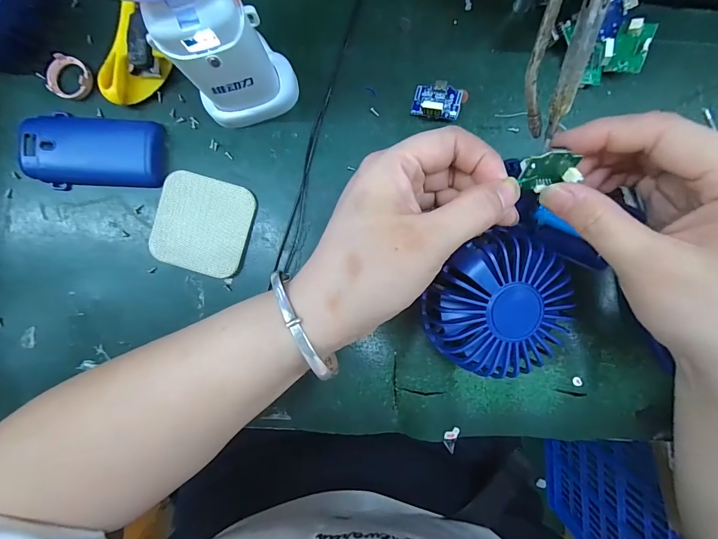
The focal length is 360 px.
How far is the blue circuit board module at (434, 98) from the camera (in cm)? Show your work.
Endpoints: (412, 101), (463, 101)
Real size ≈ 3.4 cm
Size in the image = 463 − 412 = 51 px
Distance from the camera = focal length × real size ÷ size in the image = 360 × 3.4 ÷ 51 = 24.0 cm
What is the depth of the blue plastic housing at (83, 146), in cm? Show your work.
Endpoints: (19, 150), (166, 151)
Real size ≈ 10.0 cm
Size in the image = √((166 − 19)² + (151 − 150)²) = 147 px
Distance from the camera = focal length × real size ÷ size in the image = 360 × 10.0 ÷ 147 = 24.5 cm
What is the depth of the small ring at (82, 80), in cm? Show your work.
Endpoints: (44, 76), (93, 76)
Real size ≈ 3.3 cm
Size in the image = 93 − 44 = 49 px
Distance from the camera = focal length × real size ÷ size in the image = 360 × 3.3 ÷ 49 = 24.2 cm
